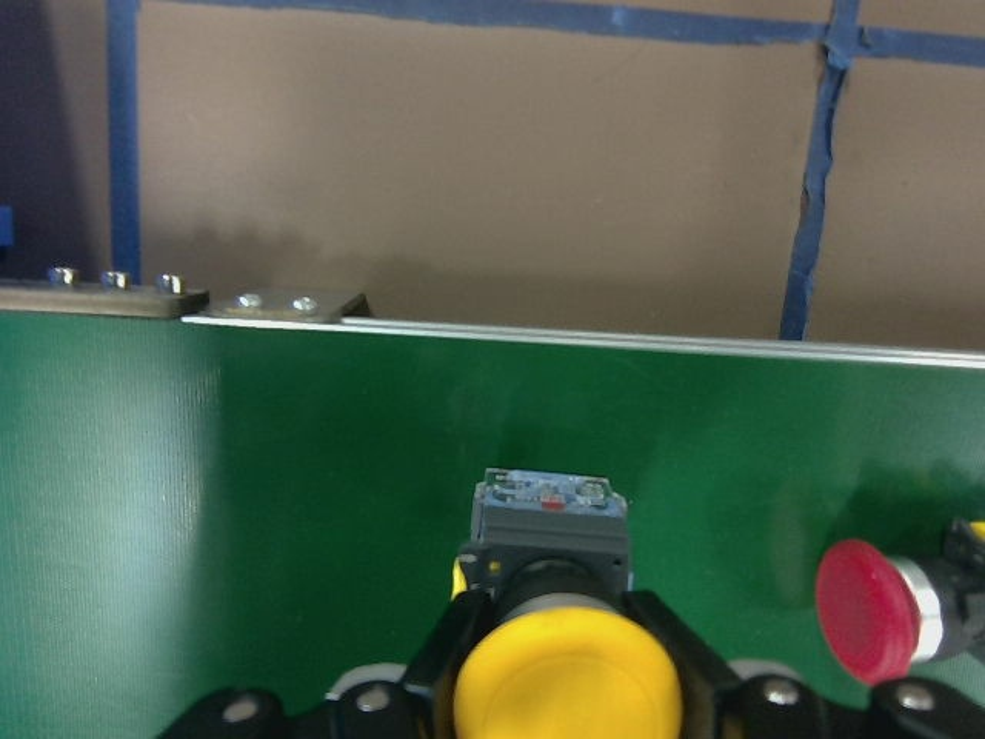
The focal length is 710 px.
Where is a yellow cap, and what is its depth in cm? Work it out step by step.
Pixel: (582, 673)
Opposite edges: (460, 672), (674, 672)
Span in pixels = 674 − 460 = 214 px
Real span ≈ 3.7 cm
Distance = focal length × real span / span in pixels = 710 × 3.7 / 214 = 12.3 cm
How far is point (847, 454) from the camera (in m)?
0.206
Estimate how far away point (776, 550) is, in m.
0.210
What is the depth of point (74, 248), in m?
0.251
